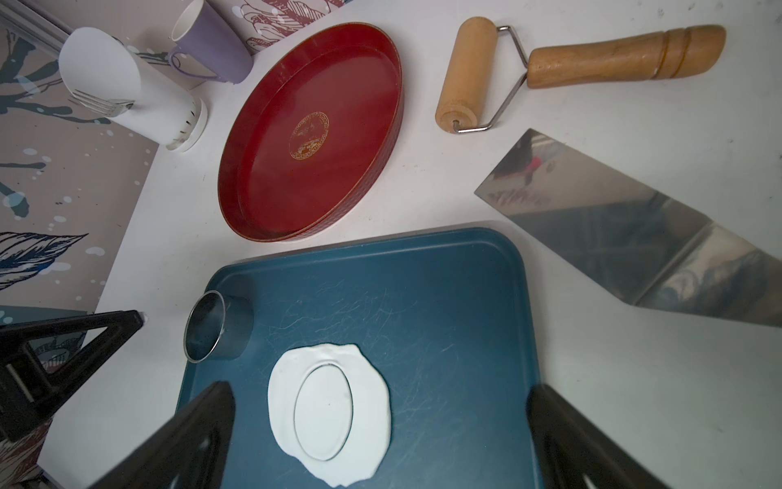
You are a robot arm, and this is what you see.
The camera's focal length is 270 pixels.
To get the wooden rolling pin closer to the gripper, should someone slide it left or right in the camera image?
=> Left
Which way must the camera pan, right or left, for the wooden rolling pin to leave the frame without ever passing the middle?
=> Left
